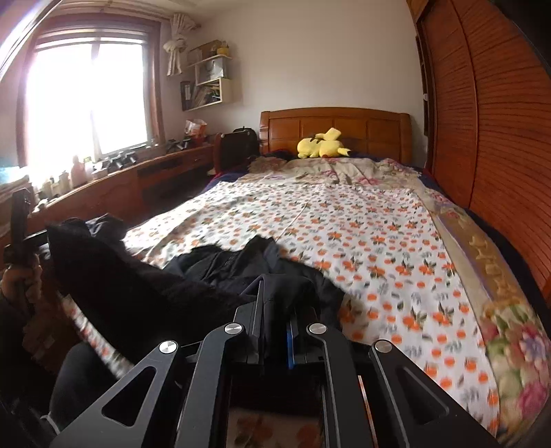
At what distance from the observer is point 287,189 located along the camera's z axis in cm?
114.7

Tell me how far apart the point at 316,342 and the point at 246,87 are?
2502mm

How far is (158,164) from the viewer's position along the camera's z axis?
1.469 metres

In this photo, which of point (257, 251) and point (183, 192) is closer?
point (257, 251)

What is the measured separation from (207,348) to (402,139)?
2124mm

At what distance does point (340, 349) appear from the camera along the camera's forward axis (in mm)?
65

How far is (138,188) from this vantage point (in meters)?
1.304

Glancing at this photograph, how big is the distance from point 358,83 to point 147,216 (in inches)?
87.65

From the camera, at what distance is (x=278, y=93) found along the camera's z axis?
185.5 centimetres

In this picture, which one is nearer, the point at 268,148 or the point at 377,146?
the point at 377,146

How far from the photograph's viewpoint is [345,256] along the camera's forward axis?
0.547m

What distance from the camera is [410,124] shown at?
149.3 centimetres

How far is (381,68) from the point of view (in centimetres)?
137.6

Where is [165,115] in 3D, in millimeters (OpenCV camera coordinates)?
(-1200, -1283, 1805)

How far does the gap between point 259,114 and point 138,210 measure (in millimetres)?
1565

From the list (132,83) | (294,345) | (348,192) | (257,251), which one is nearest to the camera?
(294,345)

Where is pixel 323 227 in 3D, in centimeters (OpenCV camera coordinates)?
(16.3, -2.2, 71.1)
